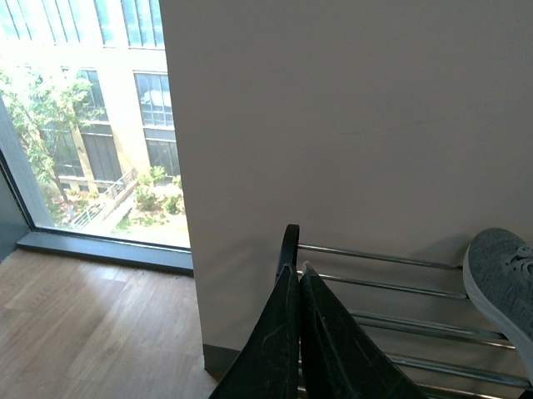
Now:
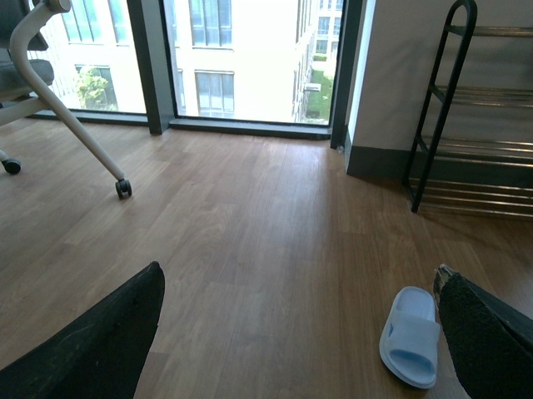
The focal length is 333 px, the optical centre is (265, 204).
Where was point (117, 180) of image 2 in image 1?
hidden
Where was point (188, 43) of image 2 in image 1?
hidden
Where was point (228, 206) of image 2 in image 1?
hidden
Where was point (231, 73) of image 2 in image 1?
hidden
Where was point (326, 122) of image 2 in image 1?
hidden
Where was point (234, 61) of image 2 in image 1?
hidden
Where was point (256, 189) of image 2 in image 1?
hidden
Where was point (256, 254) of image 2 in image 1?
hidden
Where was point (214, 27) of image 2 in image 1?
hidden
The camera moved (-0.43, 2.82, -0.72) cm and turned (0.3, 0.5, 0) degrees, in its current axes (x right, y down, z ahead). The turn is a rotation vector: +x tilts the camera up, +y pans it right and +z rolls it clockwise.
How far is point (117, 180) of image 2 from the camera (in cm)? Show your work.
Same point in image 1: hidden, so can't triangulate
Depth by eye ≈ 112.2 cm
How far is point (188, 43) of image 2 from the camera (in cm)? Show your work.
Same point in image 1: hidden, so can't triangulate
Depth by eye ≈ 156.9 cm
